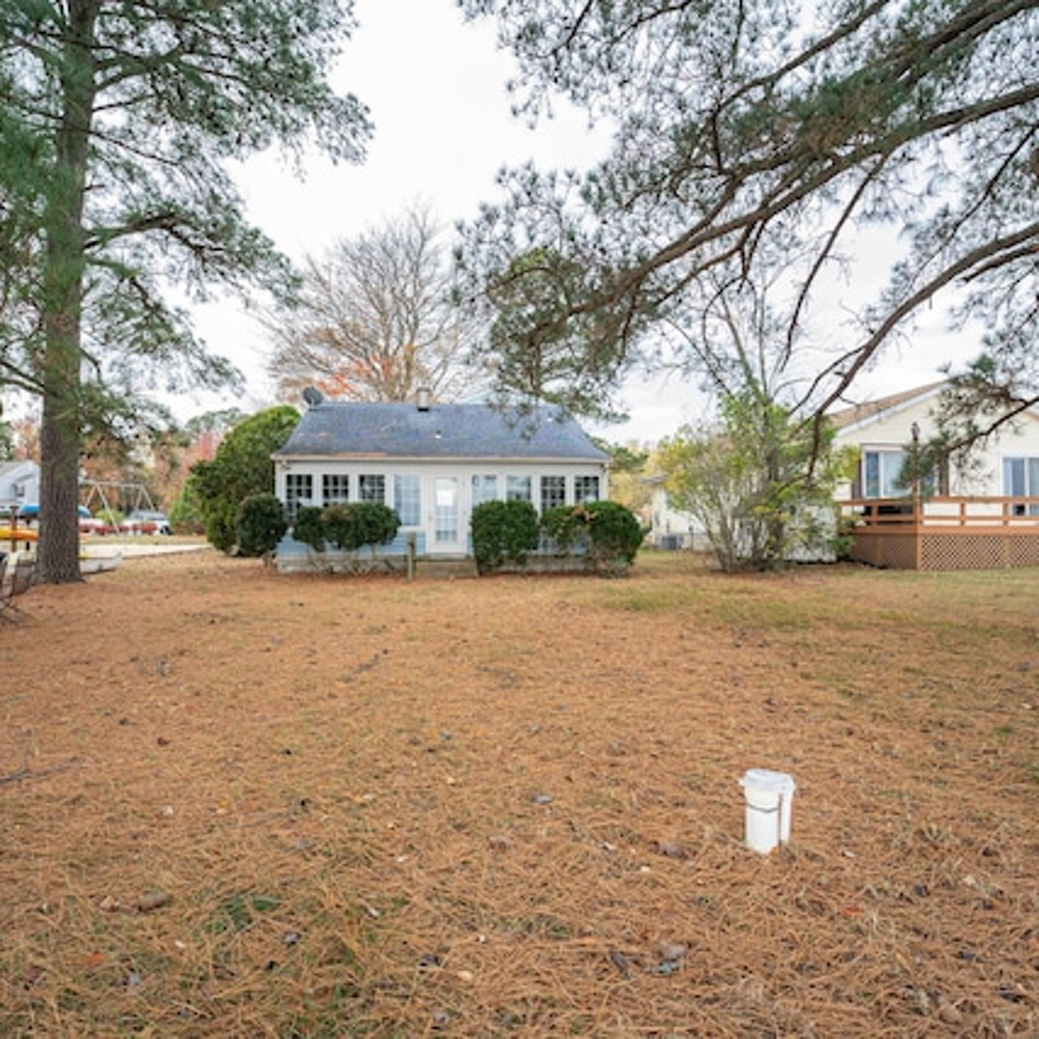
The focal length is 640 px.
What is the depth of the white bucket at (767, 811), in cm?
246.3
